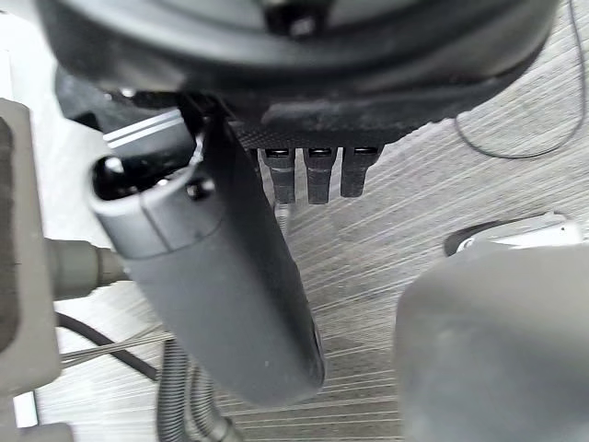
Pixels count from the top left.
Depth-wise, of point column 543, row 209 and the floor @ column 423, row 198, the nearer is point column 543, row 209.
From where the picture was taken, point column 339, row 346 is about 27.4in away.
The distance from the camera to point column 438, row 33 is 1.6in.
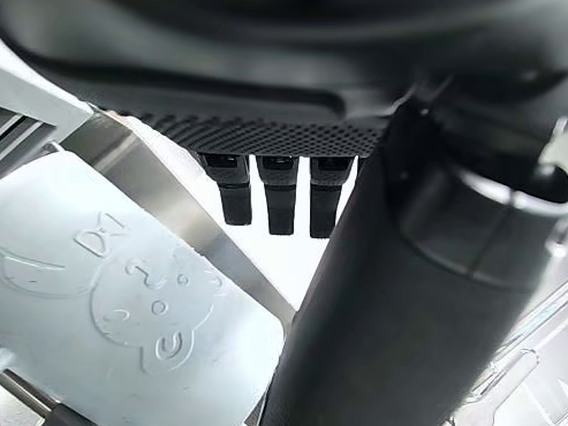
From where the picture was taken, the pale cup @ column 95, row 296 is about 4.6in away.
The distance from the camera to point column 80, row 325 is 4.4in.
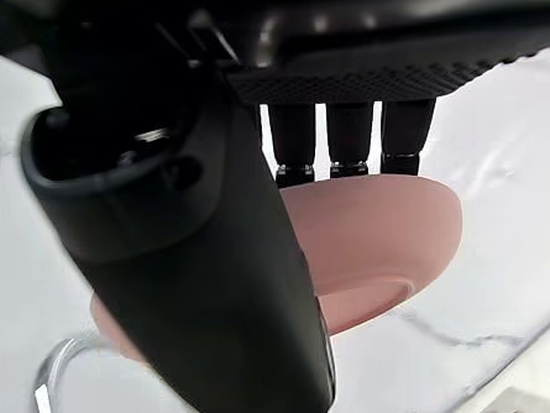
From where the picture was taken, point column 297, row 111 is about 4.6in away.
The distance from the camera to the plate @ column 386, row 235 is 4.0in.
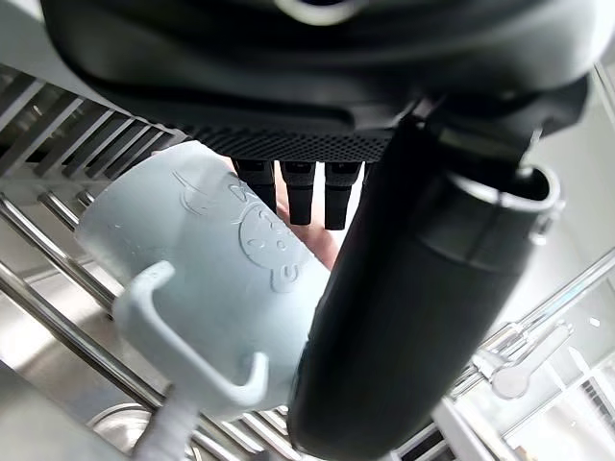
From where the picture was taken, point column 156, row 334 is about 3.3in away.
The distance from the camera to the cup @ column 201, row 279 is 3.9in.
